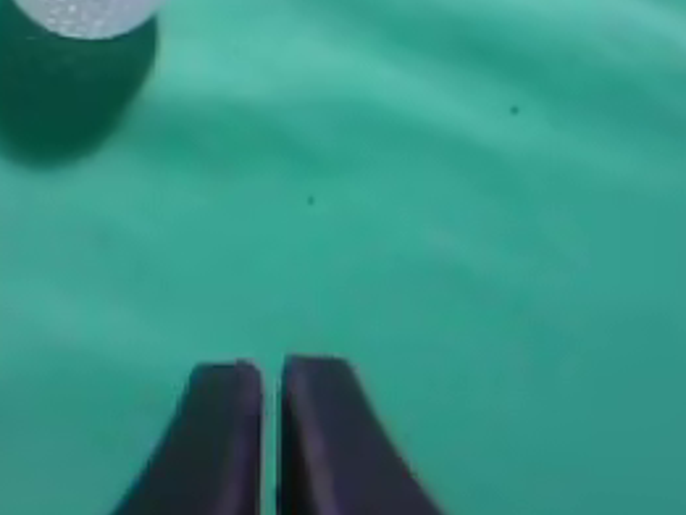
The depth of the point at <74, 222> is 11.2 in.
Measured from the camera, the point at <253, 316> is 11.2 in away.
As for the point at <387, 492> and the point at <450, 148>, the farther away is the point at <450, 148>.
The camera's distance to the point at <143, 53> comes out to 11.6 in.
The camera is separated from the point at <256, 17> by 11.8 in.
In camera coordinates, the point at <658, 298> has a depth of 11.8 in.
